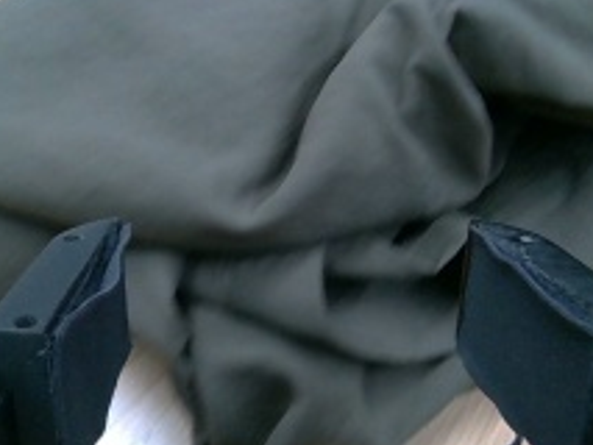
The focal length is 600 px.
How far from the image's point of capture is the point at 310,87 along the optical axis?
0.550ft

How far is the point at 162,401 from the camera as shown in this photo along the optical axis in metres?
0.15

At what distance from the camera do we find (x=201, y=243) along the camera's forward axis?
0.471ft

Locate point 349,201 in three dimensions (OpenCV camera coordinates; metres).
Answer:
(0.012, -0.005, 0.140)

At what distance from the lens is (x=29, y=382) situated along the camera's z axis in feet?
0.22

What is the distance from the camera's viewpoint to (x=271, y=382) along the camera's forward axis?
0.14 meters

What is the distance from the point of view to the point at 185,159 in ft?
0.48

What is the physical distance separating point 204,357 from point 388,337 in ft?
0.15

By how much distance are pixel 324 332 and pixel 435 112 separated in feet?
0.19

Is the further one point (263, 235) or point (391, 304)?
point (391, 304)

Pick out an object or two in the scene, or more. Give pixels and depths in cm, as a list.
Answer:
- fabric (279, 312): 14.2 cm

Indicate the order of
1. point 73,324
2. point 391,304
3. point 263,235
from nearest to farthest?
point 73,324, point 263,235, point 391,304

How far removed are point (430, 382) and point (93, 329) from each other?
0.10m

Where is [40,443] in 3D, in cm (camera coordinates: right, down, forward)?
(-3.0, 2.6, 6.7)

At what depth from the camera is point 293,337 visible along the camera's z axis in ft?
0.48

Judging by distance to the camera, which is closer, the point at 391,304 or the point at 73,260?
the point at 73,260

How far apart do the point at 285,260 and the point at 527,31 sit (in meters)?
0.08

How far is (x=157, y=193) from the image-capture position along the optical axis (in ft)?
0.46
